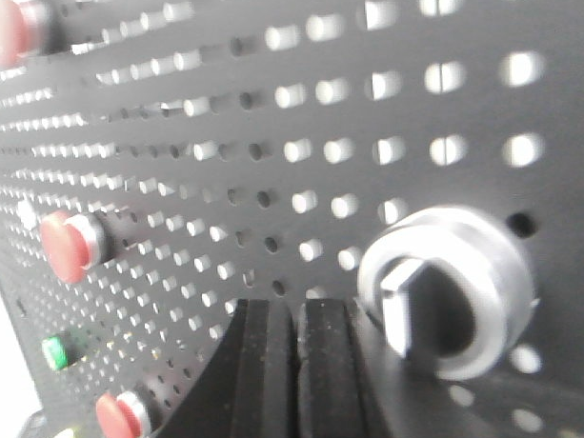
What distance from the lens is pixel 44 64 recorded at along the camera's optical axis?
0.807ft

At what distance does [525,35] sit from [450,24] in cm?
1.7

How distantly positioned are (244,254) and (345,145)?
64 mm

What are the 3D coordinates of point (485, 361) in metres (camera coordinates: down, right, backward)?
(0.030, 0.041, -0.102)

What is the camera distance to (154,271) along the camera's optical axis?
0.749ft

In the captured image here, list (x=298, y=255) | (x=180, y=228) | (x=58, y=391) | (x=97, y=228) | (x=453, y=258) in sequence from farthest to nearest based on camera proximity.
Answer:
(x=58, y=391)
(x=97, y=228)
(x=180, y=228)
(x=298, y=255)
(x=453, y=258)

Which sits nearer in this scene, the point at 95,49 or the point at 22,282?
the point at 95,49

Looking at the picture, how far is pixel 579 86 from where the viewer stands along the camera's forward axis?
8.9 centimetres

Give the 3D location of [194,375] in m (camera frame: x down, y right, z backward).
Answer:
(0.074, -0.046, -0.228)

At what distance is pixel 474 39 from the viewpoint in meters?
0.101

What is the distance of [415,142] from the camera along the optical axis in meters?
0.117

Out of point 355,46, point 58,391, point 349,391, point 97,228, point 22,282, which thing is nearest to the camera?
point 349,391

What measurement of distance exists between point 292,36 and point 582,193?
8.1 cm

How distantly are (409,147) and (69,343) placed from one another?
0.337 metres

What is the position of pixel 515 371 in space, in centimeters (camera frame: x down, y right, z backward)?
(3.6, 5.3, -11.3)

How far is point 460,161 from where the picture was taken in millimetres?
111

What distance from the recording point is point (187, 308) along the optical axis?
21.4cm

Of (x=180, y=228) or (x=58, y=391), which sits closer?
(x=180, y=228)

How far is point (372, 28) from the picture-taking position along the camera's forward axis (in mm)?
113

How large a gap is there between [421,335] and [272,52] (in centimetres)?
8.8

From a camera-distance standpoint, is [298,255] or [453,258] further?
[298,255]

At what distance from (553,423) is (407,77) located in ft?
0.287

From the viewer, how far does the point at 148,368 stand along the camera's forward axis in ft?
0.883
